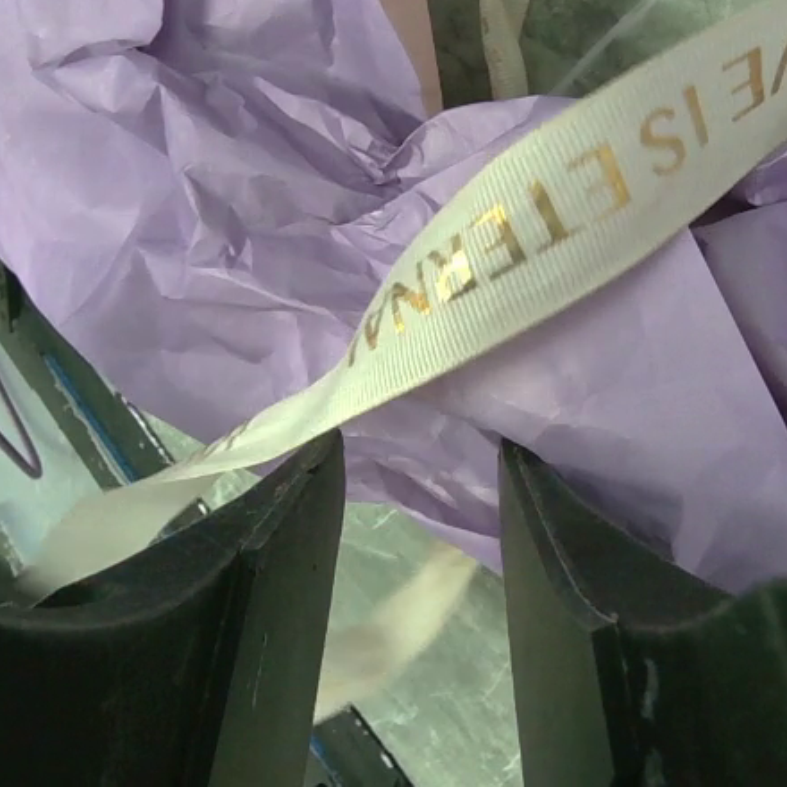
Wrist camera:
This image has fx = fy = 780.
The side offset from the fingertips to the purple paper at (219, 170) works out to 0.042 metres left.
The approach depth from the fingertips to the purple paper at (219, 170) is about 0.053 metres.
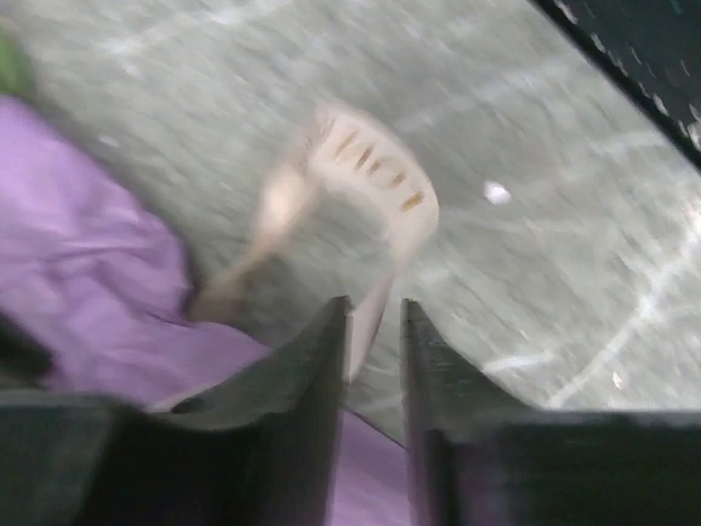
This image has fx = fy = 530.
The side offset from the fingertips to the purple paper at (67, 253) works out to 0.148 metres left.
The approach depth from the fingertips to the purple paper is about 0.070 metres.
